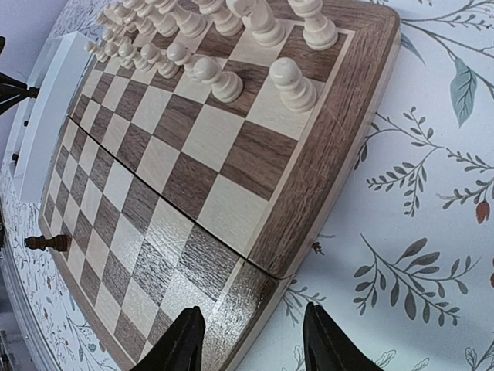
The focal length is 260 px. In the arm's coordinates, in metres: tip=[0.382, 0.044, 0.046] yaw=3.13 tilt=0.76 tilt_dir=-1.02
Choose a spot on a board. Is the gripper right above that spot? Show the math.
Board: at (191, 199)
Spot straight below the gripper: (271, 306)
Offset right in the image ≈ -0.042 m
Offset up in the image ≈ 0.053 m
Image right, in the arm's axes = (cos(yaw), sin(yaw)) = (cos(3.13), sin(3.13)) = (-1.000, 0.012)
Image up, in the arm's axes = (-sin(yaw), cos(yaw)) = (-0.012, -1.000)
Move = offset right × image right + offset up × image up = -0.042 × (-1.000, 0.012) + 0.053 × (-0.012, -1.000) = (0.041, -0.054) m
New position = tip + move = (0.382, 0.044) + (0.041, -0.054) = (0.423, -0.010) m
Distance to move = √(0.041² + (-0.054)²) = 0.068 m
Lined up (within 0.02 m)? 0.068 ≥ 0.02, so no
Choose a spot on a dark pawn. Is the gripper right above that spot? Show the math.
Dark pawn: at (60, 243)
Spot straight below the gripper: (271, 306)
Offset right in the image ≈ -0.205 m
Offset up in the image ≈ 0.022 m
Image right, in the arm's axes = (cos(yaw), sin(yaw)) = (cos(3.13), sin(3.13)) = (-1.000, 0.012)
Image up, in the arm's axes = (-sin(yaw), cos(yaw)) = (-0.012, -1.000)
Move = offset right × image right + offset up × image up = -0.205 × (-1.000, 0.012) + 0.022 × (-0.012, -1.000) = (0.205, -0.024) m
New position = tip + move = (0.382, 0.044) + (0.205, -0.024) = (0.587, 0.020) m
Distance to move = √(0.205² + (-0.024)²) = 0.206 m
Lined up (within 0.02 m)? 0.206 ≥ 0.02, so no
